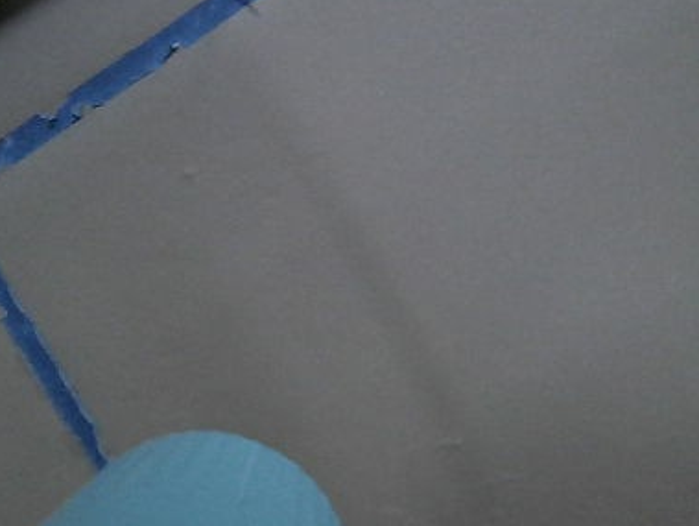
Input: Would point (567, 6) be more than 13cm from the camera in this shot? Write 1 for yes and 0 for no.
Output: 1
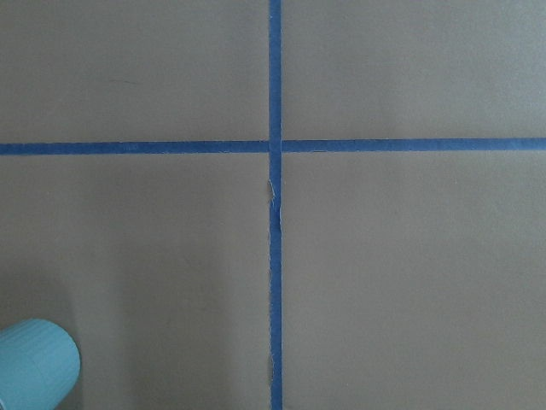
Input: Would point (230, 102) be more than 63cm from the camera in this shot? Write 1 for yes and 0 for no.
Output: 0
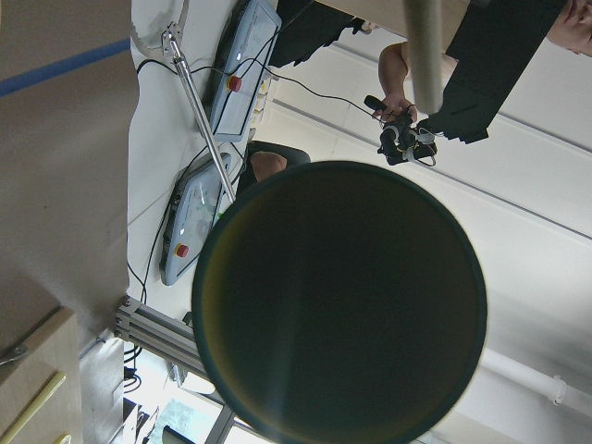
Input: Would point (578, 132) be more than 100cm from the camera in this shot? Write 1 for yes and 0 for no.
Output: 1
